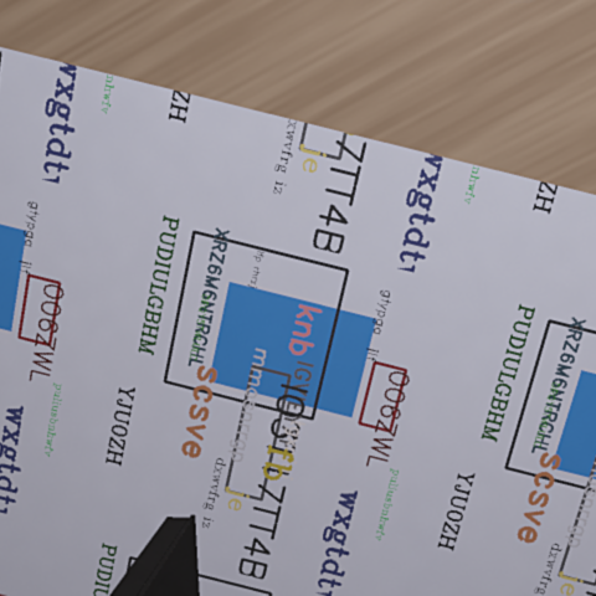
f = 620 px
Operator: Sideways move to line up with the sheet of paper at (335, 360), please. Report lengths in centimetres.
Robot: 2.0 cm to the left.
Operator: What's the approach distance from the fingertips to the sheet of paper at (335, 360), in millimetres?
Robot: 72 mm.
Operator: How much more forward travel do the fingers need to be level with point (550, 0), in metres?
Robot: 0.074 m.
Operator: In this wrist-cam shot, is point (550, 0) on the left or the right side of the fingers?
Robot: Right.
